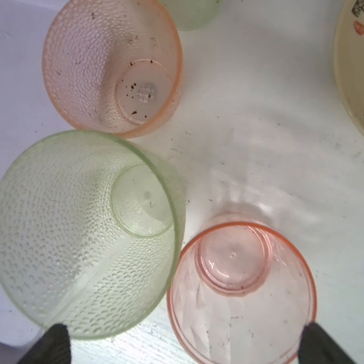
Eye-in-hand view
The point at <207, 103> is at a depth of 22.6 centimeters.
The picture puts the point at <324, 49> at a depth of 21.4 centimeters.
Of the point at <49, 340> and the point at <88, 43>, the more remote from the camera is the point at <88, 43>.
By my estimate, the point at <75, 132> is 12.0 centimeters from the camera.
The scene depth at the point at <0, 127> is 24.3 centimeters.
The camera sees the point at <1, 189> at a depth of 12.7 centimeters.
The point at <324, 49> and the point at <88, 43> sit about 16.2 centimeters from each other.
